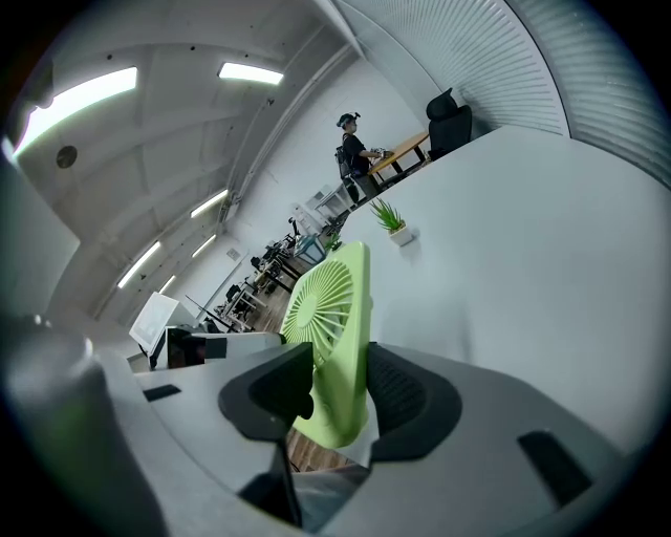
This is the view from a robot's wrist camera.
Of the spot at (306, 187) and the spot at (253, 213), which sits deeper in the scene?
1. the spot at (306, 187) 2. the spot at (253, 213)
-> 2.
Find the distance between the spot at (351, 409) and the spot at (269, 218).
1. 3.48 meters 2. 5.64 meters
-> 2.
The spot at (265, 132) and the spot at (230, 207): which of them is farther from the lens?
1. the spot at (265, 132) 2. the spot at (230, 207)
-> 2.
Could you estimate how far the spot at (444, 242) is from the camera?
1. 0.55 meters 2. 0.29 meters
-> 2.
What's the additional depth of the spot at (269, 218) compared with the spot at (351, 409)?
1. 2.43 meters 2. 19.41 meters 3. 4.86 meters 4. 9.71 meters
-> 3.
